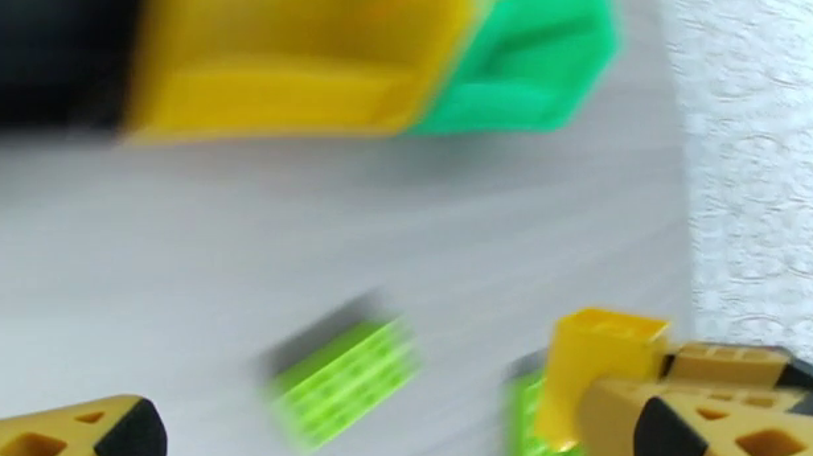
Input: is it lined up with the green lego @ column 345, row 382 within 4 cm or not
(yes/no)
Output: No.
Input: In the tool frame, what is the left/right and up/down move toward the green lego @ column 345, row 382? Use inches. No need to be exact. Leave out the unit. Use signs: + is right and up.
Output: (-1, -4)
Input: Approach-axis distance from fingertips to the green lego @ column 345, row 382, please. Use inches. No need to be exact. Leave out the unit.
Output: 4
